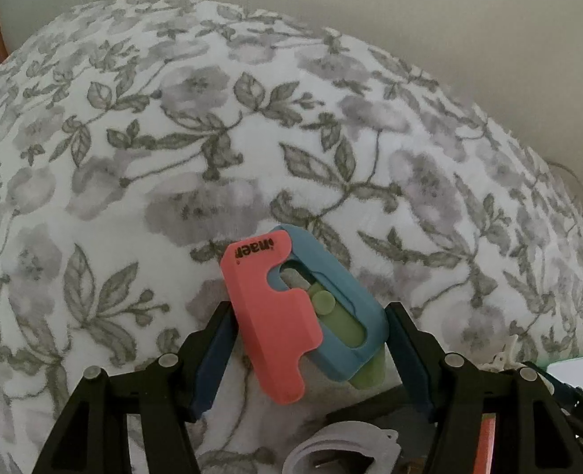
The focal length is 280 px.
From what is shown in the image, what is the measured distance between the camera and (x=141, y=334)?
12.8 centimetres

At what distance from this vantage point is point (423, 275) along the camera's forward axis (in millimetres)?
167

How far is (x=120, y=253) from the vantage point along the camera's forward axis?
5.59 inches

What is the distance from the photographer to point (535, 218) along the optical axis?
0.218 metres

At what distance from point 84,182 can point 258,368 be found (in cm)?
17.1

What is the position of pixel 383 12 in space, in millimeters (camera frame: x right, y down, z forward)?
(111, -286, 247)

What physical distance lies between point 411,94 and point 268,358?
0.928 feet

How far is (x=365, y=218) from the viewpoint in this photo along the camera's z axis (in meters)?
0.176

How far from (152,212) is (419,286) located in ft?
0.577

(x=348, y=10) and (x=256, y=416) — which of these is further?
(x=348, y=10)

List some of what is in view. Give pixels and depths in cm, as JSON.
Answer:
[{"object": "floral blanket", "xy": [175, 152], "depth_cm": 17.3}]

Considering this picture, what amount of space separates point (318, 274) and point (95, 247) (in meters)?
0.137

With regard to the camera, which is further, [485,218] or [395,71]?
[395,71]

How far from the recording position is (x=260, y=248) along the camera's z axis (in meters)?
0.115

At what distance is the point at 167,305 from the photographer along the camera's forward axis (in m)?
0.137

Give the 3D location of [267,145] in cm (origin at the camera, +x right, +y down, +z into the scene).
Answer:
(-1.8, -6.5, 18.7)

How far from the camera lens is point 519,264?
18.8cm

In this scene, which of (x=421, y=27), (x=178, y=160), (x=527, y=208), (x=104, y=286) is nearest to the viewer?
(x=104, y=286)
